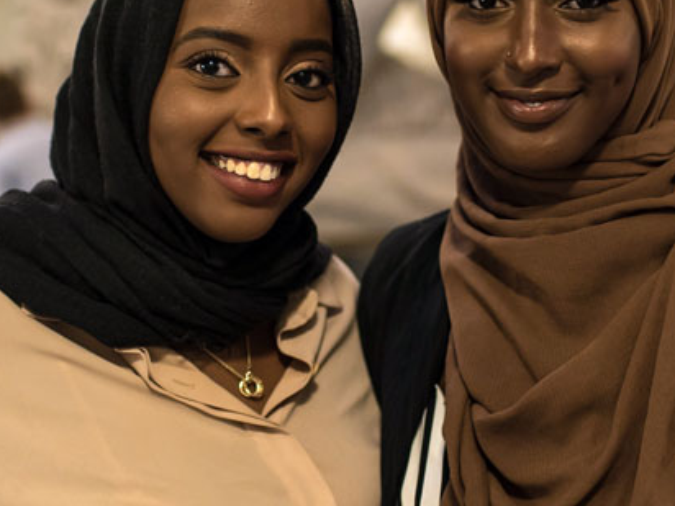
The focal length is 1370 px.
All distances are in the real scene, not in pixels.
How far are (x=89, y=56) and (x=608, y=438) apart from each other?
716 mm

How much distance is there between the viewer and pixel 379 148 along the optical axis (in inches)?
149

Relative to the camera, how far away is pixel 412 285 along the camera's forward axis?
1756mm

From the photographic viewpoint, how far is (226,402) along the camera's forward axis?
5.07 feet

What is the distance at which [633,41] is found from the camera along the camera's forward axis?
1.46 metres

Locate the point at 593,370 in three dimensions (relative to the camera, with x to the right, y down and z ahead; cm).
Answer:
(26, 12, 141)

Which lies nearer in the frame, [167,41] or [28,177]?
[167,41]

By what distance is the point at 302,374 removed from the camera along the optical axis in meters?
1.65

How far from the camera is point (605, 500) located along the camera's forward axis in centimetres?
141

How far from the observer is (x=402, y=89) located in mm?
3890

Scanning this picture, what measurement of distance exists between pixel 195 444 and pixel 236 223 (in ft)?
0.81

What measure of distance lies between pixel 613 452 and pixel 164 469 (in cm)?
48

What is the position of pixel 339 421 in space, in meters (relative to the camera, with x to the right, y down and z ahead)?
(0.00, 0.21, 1.67)

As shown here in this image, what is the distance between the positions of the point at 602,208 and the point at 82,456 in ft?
2.01

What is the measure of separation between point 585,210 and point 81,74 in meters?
0.60

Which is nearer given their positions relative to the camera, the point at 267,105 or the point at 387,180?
the point at 267,105

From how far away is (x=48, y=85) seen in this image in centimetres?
396

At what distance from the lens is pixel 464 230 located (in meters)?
1.61

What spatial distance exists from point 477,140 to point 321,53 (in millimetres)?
205

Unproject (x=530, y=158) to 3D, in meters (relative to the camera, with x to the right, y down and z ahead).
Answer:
(0.21, -0.10, 1.48)
